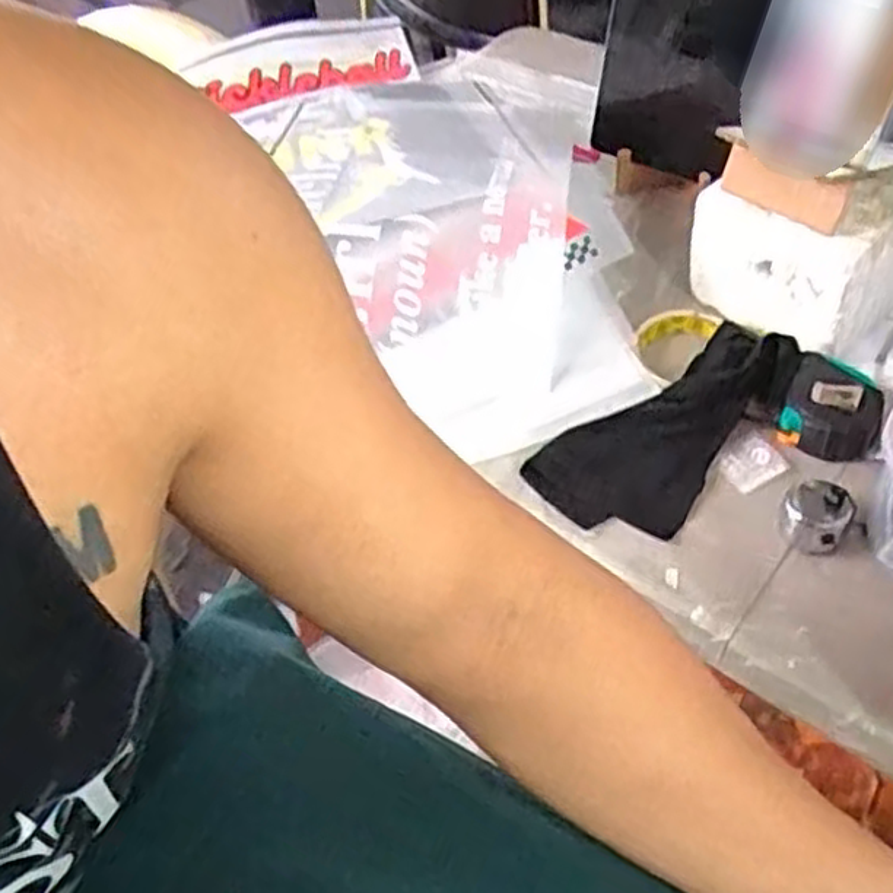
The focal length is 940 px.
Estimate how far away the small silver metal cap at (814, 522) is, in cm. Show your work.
Edge pixels: (817, 479), (817, 555)
Real span ~ 5.3 cm
Apparent span = 555 - 479 = 76 px
Depth = focal length * real span / apparent span = 940 * 5.3 / 76 = 65.6 cm
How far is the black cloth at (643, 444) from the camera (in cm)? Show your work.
Edge pixels: (559, 513), (800, 350)
Real span ~ 22.3 cm
Apparent span = sqrt((800 - 559)**2 + (513 - 350)**2) = 291 px
Depth = focal length * real span / apparent span = 940 * 22.3 / 291 = 72.0 cm
